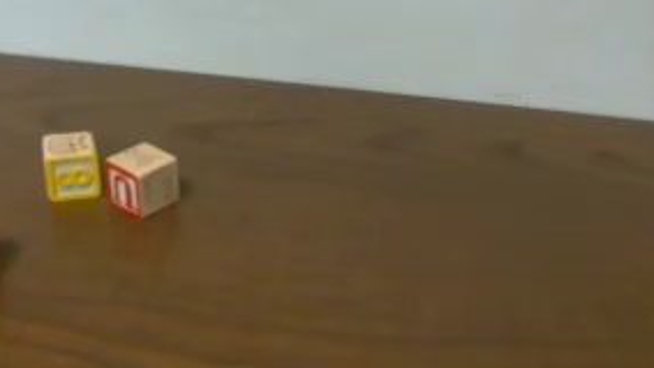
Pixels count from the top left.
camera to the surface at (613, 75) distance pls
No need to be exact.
23 inches from the camera.
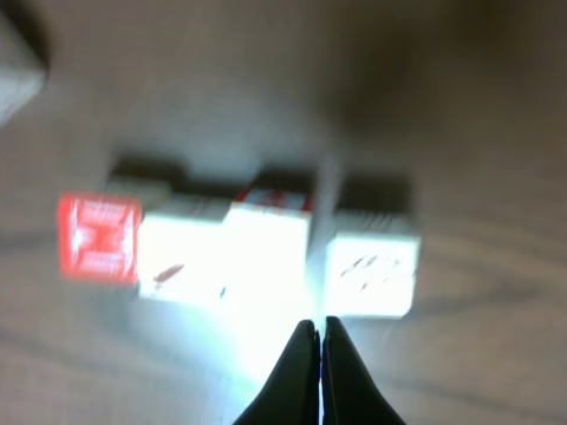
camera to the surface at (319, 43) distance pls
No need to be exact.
6 inches from the camera.
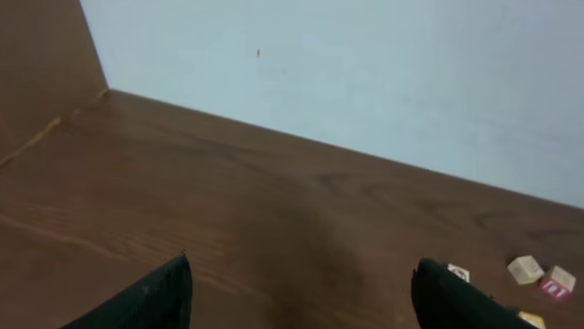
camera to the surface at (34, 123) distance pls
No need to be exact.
23 inches from the camera.
